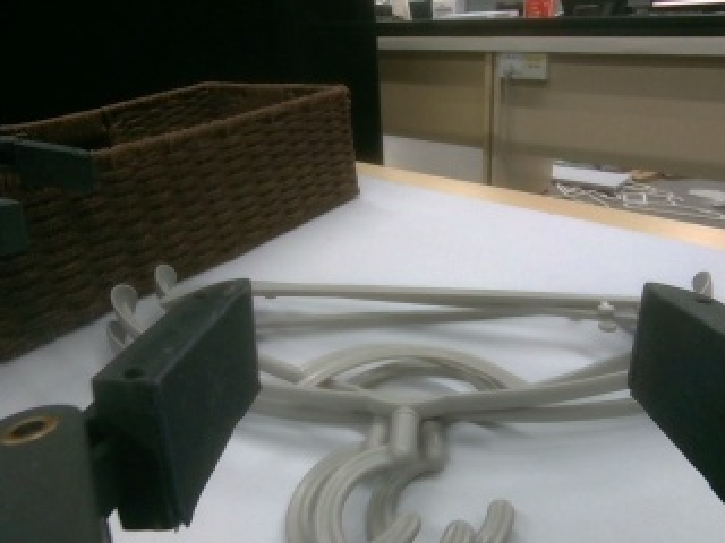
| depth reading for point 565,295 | 34.4 cm |
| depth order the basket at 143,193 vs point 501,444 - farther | the basket at 143,193 |
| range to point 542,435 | 25.2 cm |
